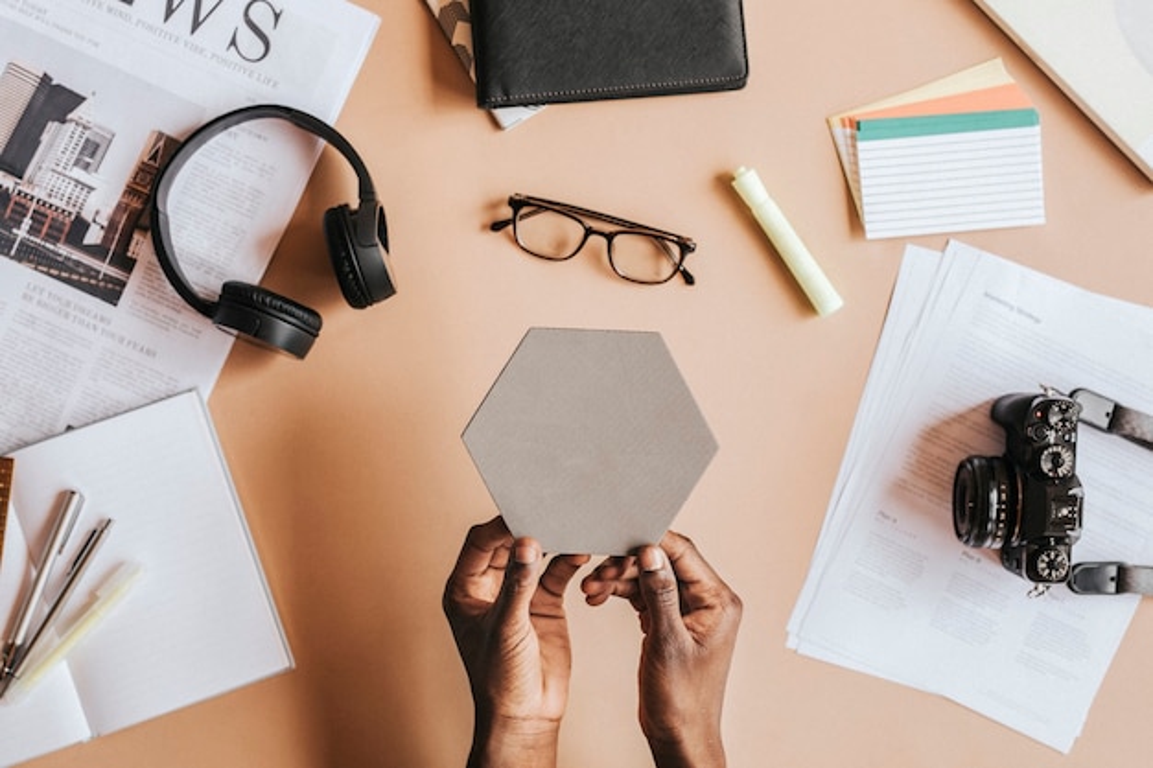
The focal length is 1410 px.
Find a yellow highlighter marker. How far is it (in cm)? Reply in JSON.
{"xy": [787, 242], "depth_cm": 99.0}
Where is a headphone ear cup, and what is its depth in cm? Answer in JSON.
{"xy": [266, 317], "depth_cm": 91.0}
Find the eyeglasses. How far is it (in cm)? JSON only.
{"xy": [621, 240], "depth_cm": 99.4}
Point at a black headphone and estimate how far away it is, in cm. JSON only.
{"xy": [339, 236], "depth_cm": 92.7}
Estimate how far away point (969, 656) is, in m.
1.02
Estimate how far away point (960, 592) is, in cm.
102.6
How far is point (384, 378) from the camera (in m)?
0.98
